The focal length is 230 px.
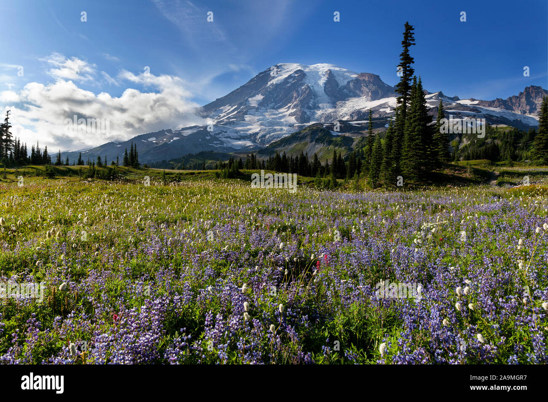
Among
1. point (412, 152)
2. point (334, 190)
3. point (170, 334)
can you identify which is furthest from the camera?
point (412, 152)

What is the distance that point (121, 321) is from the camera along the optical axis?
300cm

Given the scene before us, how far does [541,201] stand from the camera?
29.8 ft

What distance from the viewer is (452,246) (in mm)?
5613

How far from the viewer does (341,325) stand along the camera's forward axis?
10.3ft

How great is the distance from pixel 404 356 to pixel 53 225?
29.5 ft

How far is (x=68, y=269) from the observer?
422 centimetres

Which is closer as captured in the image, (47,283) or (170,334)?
(170,334)

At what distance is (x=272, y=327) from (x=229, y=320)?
609mm

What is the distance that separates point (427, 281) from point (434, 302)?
4.24ft

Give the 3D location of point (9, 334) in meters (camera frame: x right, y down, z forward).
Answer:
(-3.17, 1.60, 2.75)

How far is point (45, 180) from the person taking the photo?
27938 mm

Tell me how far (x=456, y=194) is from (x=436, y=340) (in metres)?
16.9

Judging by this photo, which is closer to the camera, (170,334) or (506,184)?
(170,334)

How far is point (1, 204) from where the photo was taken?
952cm

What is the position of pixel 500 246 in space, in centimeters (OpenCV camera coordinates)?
(495, 99, 501)

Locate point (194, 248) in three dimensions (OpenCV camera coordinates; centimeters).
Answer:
(-188, 112, 541)

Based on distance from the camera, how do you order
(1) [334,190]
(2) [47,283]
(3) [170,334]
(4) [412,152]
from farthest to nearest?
(4) [412,152] → (1) [334,190] → (2) [47,283] → (3) [170,334]

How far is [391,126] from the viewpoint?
44719mm

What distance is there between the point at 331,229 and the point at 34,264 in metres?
7.37

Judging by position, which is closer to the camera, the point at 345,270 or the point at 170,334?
the point at 170,334

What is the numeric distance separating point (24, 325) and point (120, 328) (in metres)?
1.28

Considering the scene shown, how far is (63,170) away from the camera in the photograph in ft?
169
